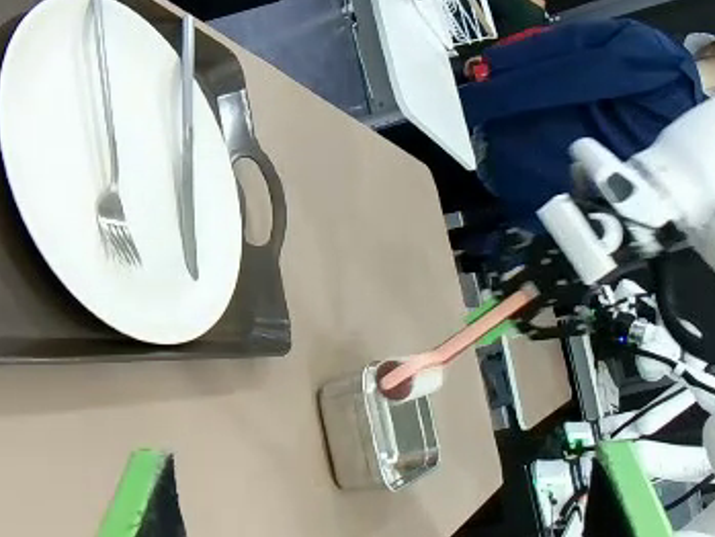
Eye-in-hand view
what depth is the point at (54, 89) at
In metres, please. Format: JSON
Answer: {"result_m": 0.438}
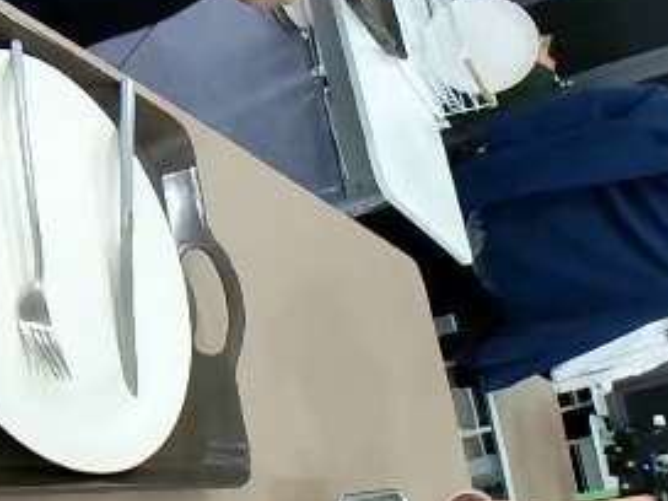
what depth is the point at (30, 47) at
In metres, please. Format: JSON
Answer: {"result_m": 0.540}
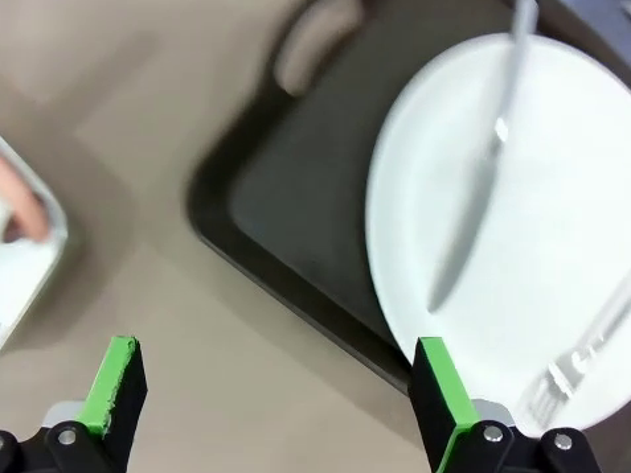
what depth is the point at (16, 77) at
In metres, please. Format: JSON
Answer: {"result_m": 0.280}
